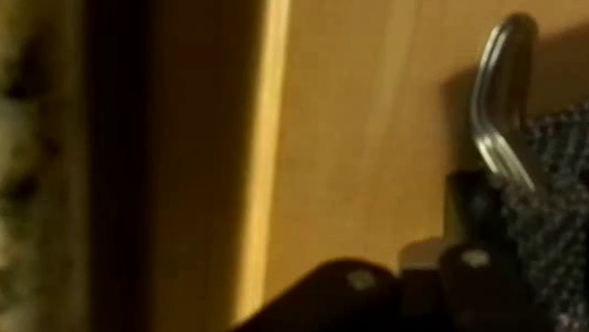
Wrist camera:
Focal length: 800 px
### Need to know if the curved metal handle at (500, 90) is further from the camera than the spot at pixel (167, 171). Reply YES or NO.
YES

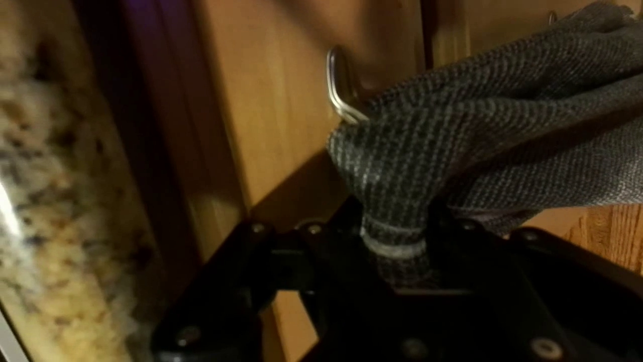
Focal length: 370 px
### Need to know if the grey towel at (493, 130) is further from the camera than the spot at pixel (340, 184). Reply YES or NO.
NO

